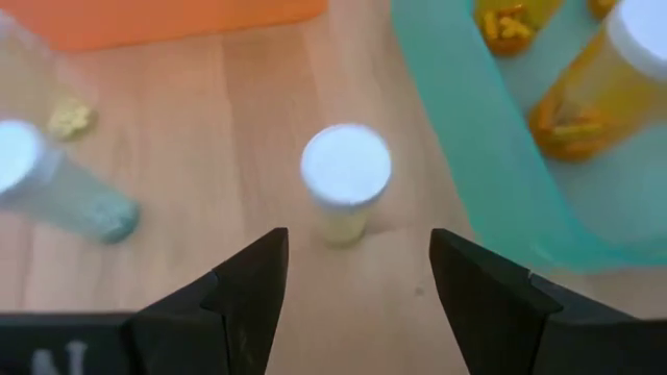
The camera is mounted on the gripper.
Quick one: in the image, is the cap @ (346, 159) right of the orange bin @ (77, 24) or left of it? right
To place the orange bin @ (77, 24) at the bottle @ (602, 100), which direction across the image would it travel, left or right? right
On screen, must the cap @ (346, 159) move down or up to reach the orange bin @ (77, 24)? up
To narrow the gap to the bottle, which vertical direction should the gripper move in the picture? up
